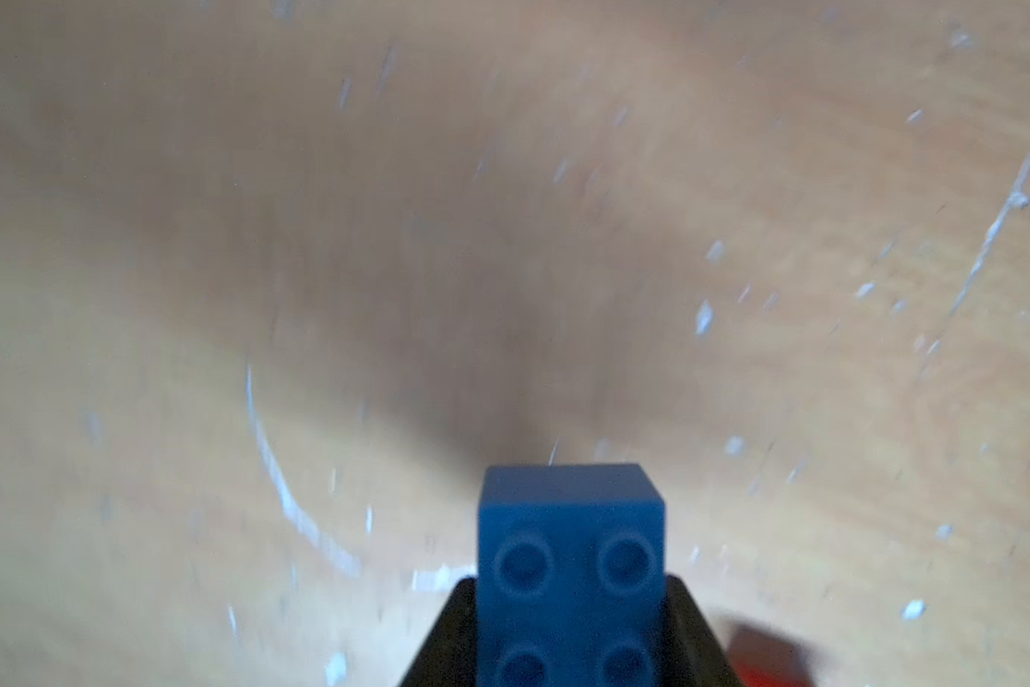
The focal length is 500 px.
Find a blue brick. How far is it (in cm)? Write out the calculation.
Location: (569, 524)
Endpoints: (477, 610), (662, 612)
Apparent size = √((662 − 477)² + (612 − 610)²) = 185 px
Actual size ≈ 3.0 cm
Distance from the camera = focal length × actual size ÷ apparent size = 500 × 3.0 ÷ 185 = 8.1 cm
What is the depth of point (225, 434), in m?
0.152
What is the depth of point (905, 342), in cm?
16.3
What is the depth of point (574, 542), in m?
0.080
